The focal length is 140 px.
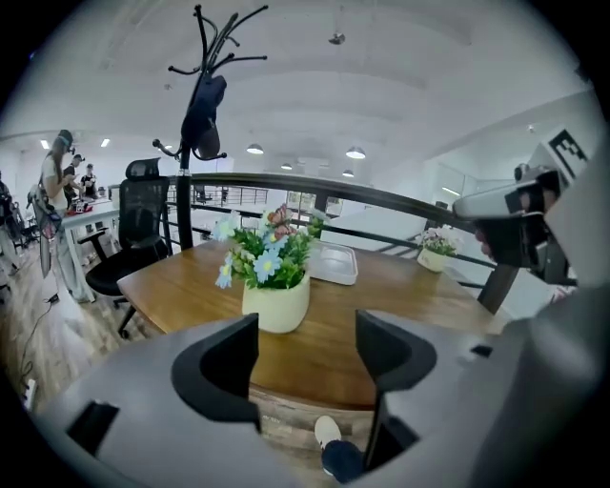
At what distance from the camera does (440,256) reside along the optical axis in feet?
1.594

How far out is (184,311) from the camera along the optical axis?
187 millimetres

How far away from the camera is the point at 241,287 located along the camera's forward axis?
281 mm

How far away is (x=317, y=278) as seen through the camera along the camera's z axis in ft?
1.176

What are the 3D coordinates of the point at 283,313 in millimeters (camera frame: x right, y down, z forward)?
(-33, 98, 191)

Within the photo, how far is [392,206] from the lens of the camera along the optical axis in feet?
2.102

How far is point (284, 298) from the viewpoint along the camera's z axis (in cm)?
18.6

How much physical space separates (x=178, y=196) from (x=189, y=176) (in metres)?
0.075

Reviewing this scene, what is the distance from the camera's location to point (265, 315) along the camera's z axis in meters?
0.187

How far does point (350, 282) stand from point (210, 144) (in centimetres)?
66.3

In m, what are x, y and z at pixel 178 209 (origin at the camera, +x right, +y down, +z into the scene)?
(-0.430, -0.117, 0.382)

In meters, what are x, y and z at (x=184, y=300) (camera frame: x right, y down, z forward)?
(-0.225, 0.105, 0.207)

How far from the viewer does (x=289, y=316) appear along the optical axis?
19.8 cm

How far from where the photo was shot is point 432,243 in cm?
49.1
